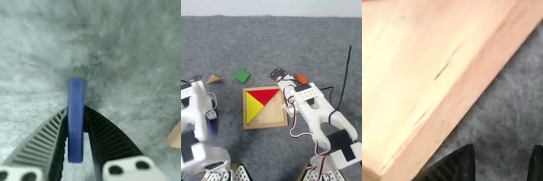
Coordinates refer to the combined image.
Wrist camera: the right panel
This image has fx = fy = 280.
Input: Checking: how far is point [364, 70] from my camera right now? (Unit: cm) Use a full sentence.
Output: Point [364, 70] is at a depth of 11.2 cm.
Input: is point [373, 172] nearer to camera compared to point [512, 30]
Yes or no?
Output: no
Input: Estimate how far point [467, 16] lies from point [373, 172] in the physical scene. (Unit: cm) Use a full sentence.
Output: A string stretched from point [373, 172] to point [467, 16] would measure 7.6 cm.
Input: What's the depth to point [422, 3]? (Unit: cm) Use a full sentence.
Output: Looking through the camera, point [422, 3] is about 10.4 cm away.
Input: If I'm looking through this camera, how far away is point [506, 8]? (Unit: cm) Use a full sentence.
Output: From the look of it, point [506, 8] is 10.1 cm from the camera.
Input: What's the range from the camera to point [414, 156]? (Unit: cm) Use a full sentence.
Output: Point [414, 156] appears at a camera distance of 11.3 cm.
